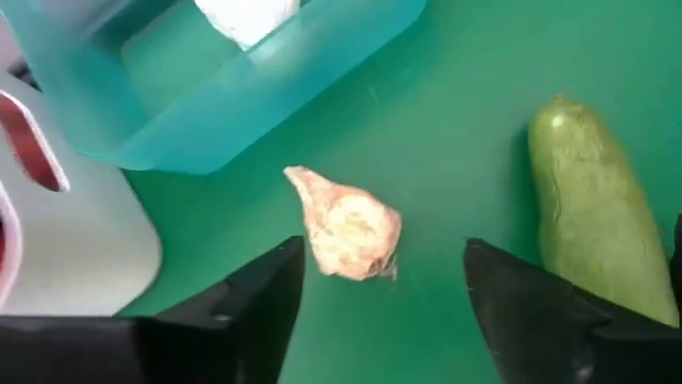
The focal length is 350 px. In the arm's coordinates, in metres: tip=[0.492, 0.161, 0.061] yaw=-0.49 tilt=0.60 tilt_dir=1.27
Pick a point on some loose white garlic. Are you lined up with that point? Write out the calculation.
Loose white garlic: at (346, 226)
Going straight down, the gripper lands at: (379, 260)
Offset right in the picture ~ -0.013 m
Offset up in the picture ~ 0.014 m
Picture right, in the arm's axes = (cos(yaw), sin(yaw)) = (cos(-0.49), sin(-0.49)) = (0.882, -0.471)
Picture up, in the arm's axes = (-sin(yaw), cos(yaw)) = (0.471, 0.882)
Move = offset right * picture right + offset up * picture up = -0.013 * (0.882, -0.471) + 0.014 * (0.471, 0.882) = (-0.005, 0.018) m
New position = tip + move = (0.492, 0.161) + (-0.005, 0.018) = (0.487, 0.179) m
Length of the move = sqrt((-0.005)**2 + 0.018**2) = 0.019 m
Lined up (within 0.02 m)? 0.019 < 0.02, so yes
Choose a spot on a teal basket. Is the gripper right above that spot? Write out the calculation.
Teal basket: at (256, 96)
Going straight down, the gripper lands at: (379, 260)
Offset right in the picture ~ -0.053 m
Offset up in the picture ~ 0.072 m
Picture right, in the arm's axes = (cos(yaw), sin(yaw)) = (cos(-0.49), sin(-0.49)) = (0.882, -0.471)
Picture up, in the arm's axes = (-sin(yaw), cos(yaw)) = (0.471, 0.882)
Move = offset right * picture right + offset up * picture up = -0.053 * (0.882, -0.471) + 0.072 * (0.471, 0.882) = (-0.013, 0.088) m
New position = tip + move = (0.492, 0.161) + (-0.013, 0.088) = (0.479, 0.249) m
Length of the move = sqrt((-0.013)**2 + 0.088**2) = 0.089 m
Lined up (within 0.02 m)? 0.089 >= 0.02, so no
